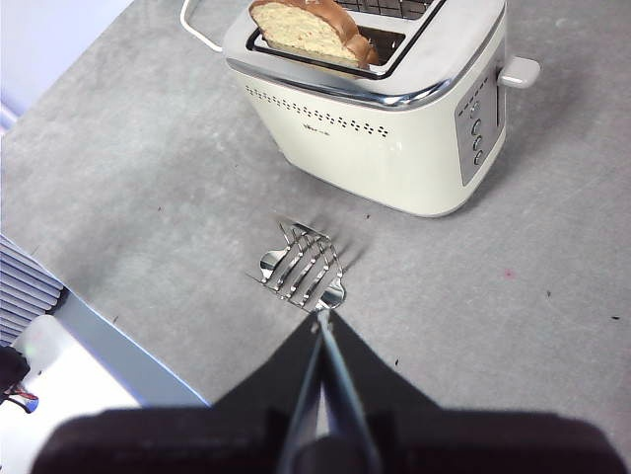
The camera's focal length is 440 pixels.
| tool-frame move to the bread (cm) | left by 0.8, up by 9.6, forward by 27.8 |
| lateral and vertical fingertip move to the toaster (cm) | right by 6.4, up by 2.3 |
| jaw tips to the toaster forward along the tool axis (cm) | 24.6 |
